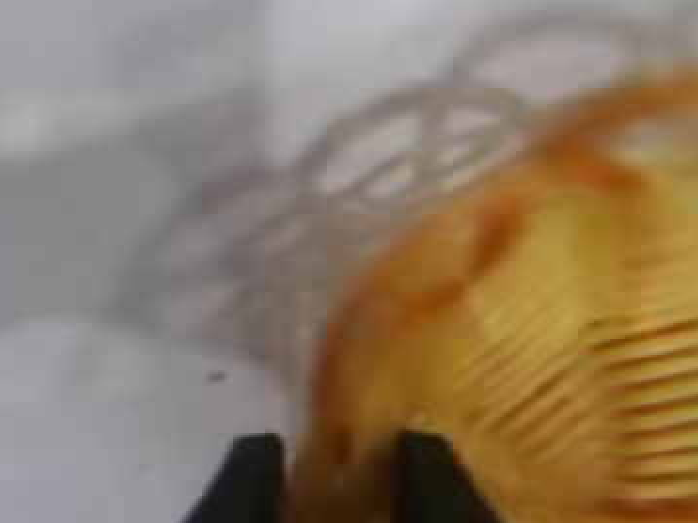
point (546,312) to point (226,85) straight line (centimeters) = 5.3
measured distance point (532,161) to point (428,32) (centimeters) = 2.2
sensor-to-point (546,312) distance (centimeters) = 13.9
point (532,161) camera range (centimeters) = 13.7
point (226,85) z distance from camera (centimeters) = 13.1
camera-to-point (38,404) distance (centimeters) = 14.3
depth of point (440,79) (centimeters) = 13.4
point (38,404) / point (463,318) distance (centimeters) = 6.1
